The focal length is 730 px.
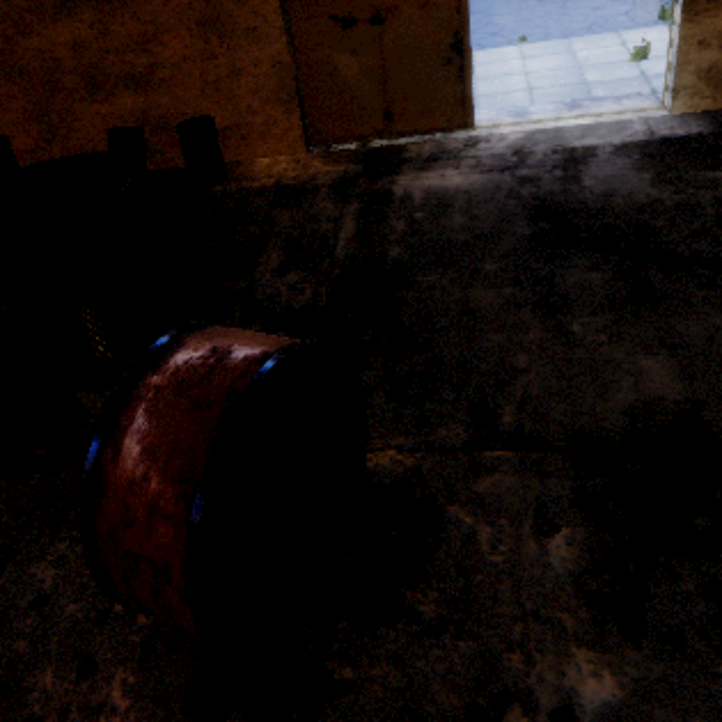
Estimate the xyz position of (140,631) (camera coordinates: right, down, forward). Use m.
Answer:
(-1.65, 1.99, 5.40)

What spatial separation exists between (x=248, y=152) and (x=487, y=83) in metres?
5.47

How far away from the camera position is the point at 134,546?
4.18 m

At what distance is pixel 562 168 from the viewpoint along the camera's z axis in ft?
34.3

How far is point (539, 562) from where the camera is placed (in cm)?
553

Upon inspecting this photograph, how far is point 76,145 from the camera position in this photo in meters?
12.5

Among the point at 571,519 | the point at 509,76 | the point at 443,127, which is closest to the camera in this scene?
the point at 571,519

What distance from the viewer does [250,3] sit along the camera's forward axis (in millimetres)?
10790

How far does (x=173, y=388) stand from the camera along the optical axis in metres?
4.30

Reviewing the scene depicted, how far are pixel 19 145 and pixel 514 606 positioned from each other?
11795 millimetres

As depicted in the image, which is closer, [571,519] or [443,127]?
[571,519]

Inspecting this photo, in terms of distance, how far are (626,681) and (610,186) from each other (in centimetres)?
677

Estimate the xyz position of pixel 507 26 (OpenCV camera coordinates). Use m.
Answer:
(3.46, -8.14, 17.82)

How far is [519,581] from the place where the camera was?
214 inches

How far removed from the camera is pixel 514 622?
5.18m

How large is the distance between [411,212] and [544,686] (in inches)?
261

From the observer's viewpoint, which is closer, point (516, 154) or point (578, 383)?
point (578, 383)

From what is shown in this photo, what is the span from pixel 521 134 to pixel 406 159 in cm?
182

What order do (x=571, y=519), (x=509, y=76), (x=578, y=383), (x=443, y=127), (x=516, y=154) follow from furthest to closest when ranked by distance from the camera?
(x=509, y=76) → (x=443, y=127) → (x=516, y=154) → (x=578, y=383) → (x=571, y=519)

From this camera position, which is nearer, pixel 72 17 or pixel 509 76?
pixel 72 17

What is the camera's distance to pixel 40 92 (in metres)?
12.0

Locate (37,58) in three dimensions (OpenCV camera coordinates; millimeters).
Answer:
(-5468, -5129, 11586)

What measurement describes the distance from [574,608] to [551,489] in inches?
41.4
